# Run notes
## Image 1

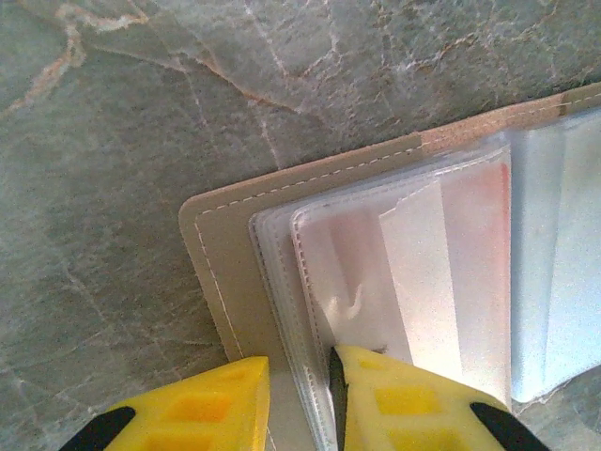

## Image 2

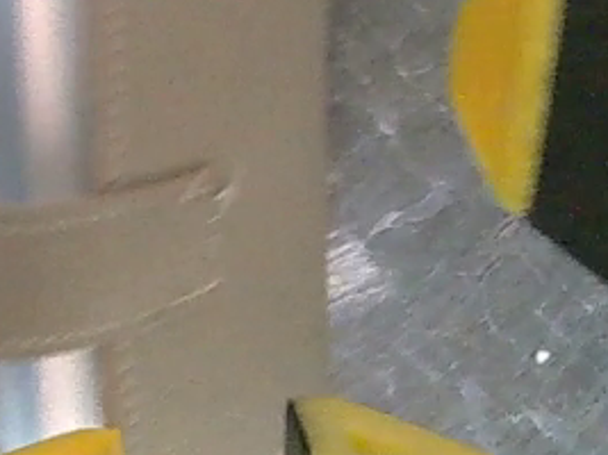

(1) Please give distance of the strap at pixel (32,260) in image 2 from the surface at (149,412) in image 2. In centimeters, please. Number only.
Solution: 3.3
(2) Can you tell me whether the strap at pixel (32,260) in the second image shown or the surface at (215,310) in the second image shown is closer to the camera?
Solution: strap at pixel (32,260) in the second image shown
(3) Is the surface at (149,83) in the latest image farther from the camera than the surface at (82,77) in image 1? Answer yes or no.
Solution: Yes.
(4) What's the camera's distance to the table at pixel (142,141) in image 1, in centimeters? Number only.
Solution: 7.4
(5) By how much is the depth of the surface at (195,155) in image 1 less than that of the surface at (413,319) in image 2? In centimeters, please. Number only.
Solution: 13.7
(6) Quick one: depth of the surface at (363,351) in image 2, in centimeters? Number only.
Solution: 21.1
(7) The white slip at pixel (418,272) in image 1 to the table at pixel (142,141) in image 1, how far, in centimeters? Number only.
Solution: 7.3
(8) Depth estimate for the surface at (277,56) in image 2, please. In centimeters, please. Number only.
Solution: 15.4
